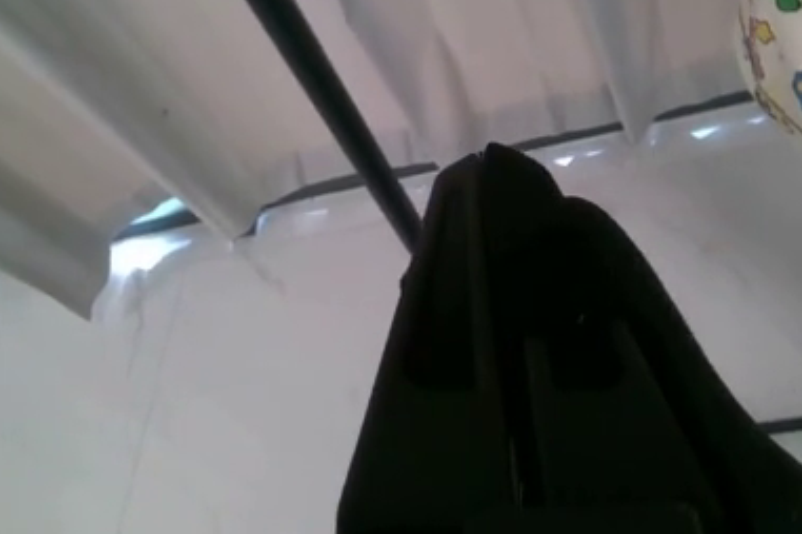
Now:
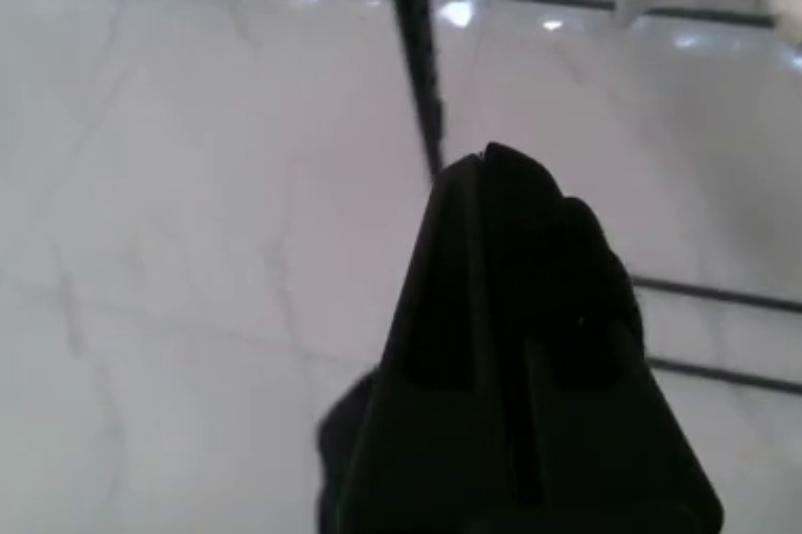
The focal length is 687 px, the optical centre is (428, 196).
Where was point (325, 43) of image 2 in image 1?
[347, 259]
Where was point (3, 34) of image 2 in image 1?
[35, 354]
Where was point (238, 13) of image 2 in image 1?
[253, 257]
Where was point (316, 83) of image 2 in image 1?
[352, 305]
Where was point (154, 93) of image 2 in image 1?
[196, 370]
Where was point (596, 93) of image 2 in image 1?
[639, 221]
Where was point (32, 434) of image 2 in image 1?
out of view
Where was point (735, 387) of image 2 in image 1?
out of view
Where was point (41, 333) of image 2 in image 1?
out of view
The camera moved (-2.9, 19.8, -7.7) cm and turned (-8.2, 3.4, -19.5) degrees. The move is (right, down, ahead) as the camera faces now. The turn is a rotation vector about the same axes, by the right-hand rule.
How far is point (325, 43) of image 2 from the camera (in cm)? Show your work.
Same point in image 1: (347, 259)
Lens distortion: small
With the camera's turn undone = (347, 259) rotated by (8.2, -3.4, 19.5) degrees = (306, 125)
Shift in y = 125 - 43 = 82 px
Pixels from centre = 125 - 196 = -71 px
Depth = (focal length × move down - pixels from centre × move ahead) / shift = (687 × 19.8 - (-71) × (-7.7)) / 82 = (13602.6 - 546.7) / 82 = 13055.9 / 82 = 159.2 cm
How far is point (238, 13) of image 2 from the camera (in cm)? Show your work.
Same point in image 1: (253, 257)
Lens distortion: small
With the camera's turn undone = (253, 257) rotated by (8.2, -3.4, 19.5) degrees = (215, 90)
Shift in y = 90 - 13 = 77 px
Pixels from centre = 90 - 196 = -106 px
Depth = (focal length × move down - pixels from centre × move ahead) / shift = (687 × 19.8 - (-106) × (-7.7)) / 77 = (13602.6 - 816.2) / 77 = 12786.4 / 77 = 166.1 cm
